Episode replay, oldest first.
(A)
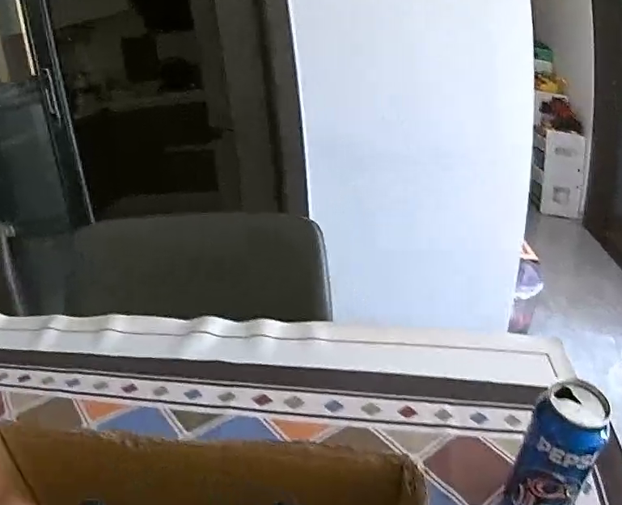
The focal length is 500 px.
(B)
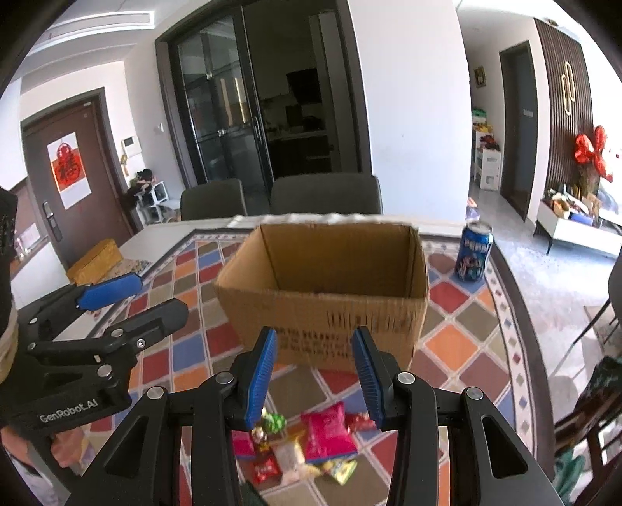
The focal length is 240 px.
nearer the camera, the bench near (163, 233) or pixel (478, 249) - Pixel (478, 249).
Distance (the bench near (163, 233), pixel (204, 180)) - 1.18 m.
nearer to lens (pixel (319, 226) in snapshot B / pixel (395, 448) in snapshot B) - Pixel (395, 448) in snapshot B.
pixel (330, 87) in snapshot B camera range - 1.24 m.
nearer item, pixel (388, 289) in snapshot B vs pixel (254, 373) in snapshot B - Pixel (254, 373) in snapshot B.
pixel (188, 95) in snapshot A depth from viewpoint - 3.12 m.
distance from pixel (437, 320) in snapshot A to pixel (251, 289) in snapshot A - 0.93 m.
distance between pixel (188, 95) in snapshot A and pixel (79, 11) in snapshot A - 1.10 m.
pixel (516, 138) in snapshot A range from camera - 1.21 m.
